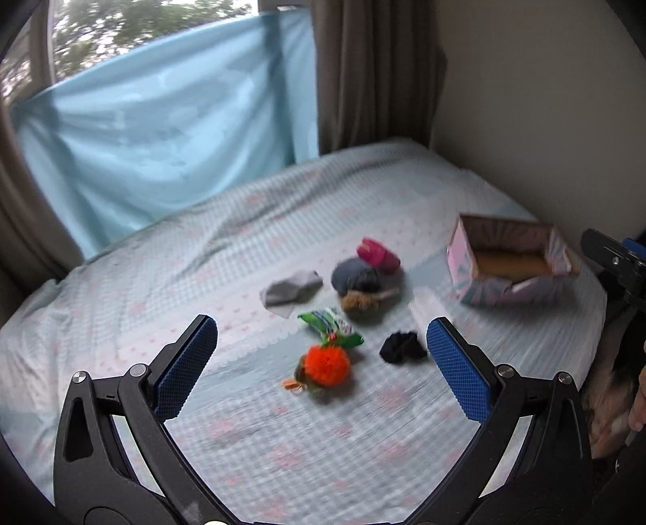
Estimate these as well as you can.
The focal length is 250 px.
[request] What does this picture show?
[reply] A robot gripper reaches over a bed with a patterned cover, where small items and an open box lie near a window.
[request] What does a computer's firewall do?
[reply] It monitors network traffic and blocks connections that its rules don't allow.
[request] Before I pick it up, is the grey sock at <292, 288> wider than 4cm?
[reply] yes
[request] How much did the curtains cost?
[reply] Can't tell from the photo.
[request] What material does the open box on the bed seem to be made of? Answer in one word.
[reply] Cardboard
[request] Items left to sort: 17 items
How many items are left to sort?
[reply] There are 17 items left to sort.
